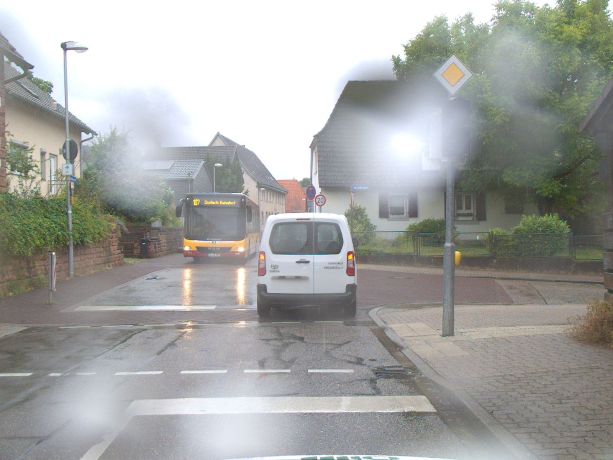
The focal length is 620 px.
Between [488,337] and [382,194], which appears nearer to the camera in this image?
[488,337]

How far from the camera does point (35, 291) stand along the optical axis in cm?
1415

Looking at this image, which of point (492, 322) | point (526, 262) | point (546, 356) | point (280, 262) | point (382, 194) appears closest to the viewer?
point (546, 356)

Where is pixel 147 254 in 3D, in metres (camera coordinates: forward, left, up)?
(29.10, 7.44, -1.11)

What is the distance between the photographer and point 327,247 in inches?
413

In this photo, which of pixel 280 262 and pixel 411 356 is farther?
pixel 280 262

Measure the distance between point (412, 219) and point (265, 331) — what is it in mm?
23492

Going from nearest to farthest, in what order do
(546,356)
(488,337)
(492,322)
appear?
(546,356)
(488,337)
(492,322)

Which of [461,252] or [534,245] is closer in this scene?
[534,245]

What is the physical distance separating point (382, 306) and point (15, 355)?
8.29 meters

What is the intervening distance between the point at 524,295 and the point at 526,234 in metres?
7.00

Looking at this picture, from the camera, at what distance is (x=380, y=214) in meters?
32.6

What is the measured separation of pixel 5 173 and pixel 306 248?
473 inches

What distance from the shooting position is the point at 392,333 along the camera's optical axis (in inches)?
360

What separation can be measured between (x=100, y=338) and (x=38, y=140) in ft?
72.3

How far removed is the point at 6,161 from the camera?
724 inches

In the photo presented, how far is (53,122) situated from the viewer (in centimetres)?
3009

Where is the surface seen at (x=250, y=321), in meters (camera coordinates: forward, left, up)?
(10.64, 0.95, -1.49)

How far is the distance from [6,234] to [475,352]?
1074cm

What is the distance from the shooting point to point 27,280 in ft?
47.0

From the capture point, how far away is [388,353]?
7.72 metres

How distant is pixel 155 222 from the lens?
33.5 m

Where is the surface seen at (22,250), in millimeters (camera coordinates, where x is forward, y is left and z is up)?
(14495, 6586, -454)
